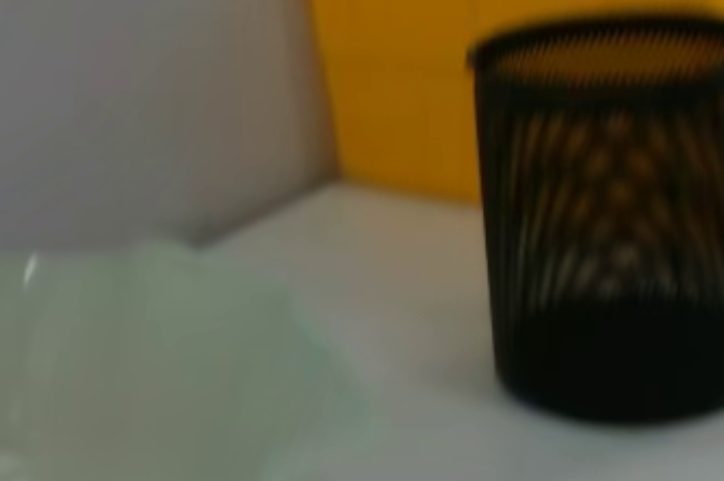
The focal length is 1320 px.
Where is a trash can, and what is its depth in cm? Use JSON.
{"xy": [618, 122], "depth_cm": 33.9}
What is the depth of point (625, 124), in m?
0.340
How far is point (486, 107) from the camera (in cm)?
36.0
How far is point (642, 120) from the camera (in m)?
0.339
